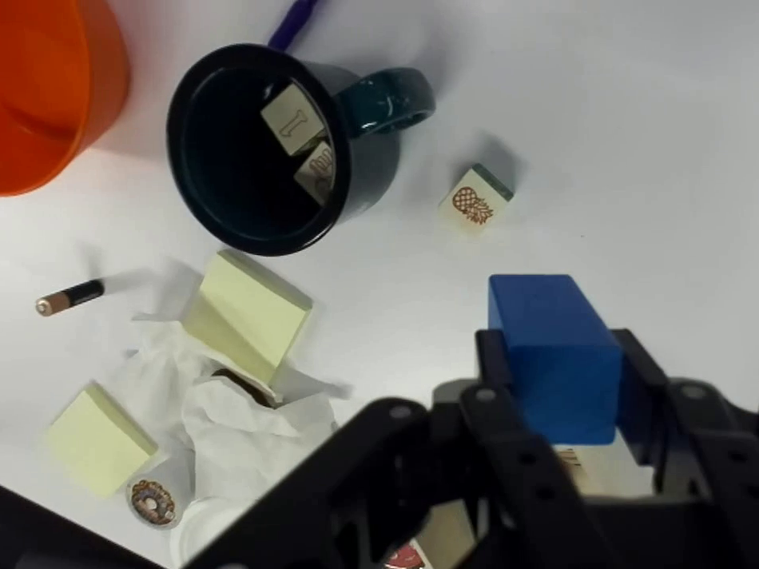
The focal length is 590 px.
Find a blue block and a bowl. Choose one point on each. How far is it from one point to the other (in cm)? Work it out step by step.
Blue block: at (558, 356), depth ≈ 14.8 cm
Bowl: at (16, 89), depth ≈ 42.0 cm
Difference across the image ≈ 37.5 cm
Depth difference = 42.0 - 14.8 = 27.2 cm
Distance = sqrt(difference across the image^2 + depth difference^2) = sqrt(37.5^2 + 27.2^2) = 46.3 cm
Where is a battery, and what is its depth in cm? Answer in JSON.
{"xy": [69, 296], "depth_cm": 42.7}
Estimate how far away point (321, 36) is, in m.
0.366
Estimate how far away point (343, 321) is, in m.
0.425
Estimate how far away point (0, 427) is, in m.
0.536
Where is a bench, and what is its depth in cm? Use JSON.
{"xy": [391, 320], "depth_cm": 41.7}
